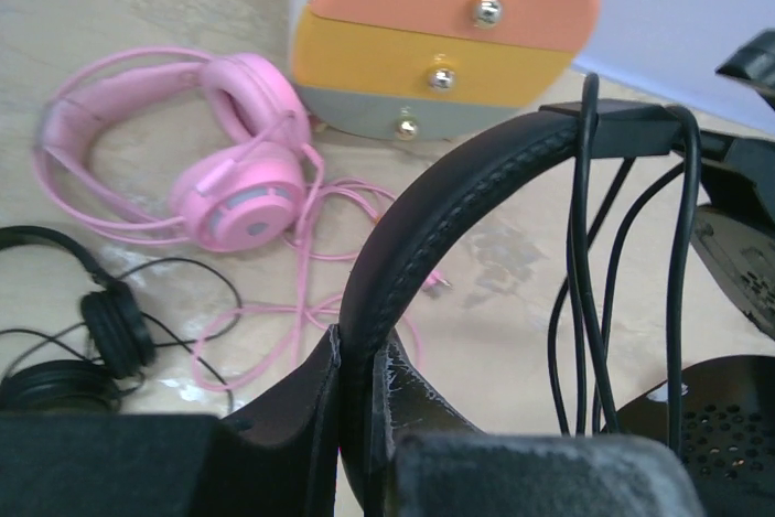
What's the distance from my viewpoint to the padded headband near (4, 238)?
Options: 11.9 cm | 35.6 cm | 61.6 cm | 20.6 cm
35.6 cm
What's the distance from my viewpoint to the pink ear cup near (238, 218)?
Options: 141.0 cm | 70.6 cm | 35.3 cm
35.3 cm
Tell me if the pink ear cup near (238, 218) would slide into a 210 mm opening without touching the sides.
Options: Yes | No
Yes
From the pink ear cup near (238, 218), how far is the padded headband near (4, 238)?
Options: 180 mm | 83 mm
180 mm
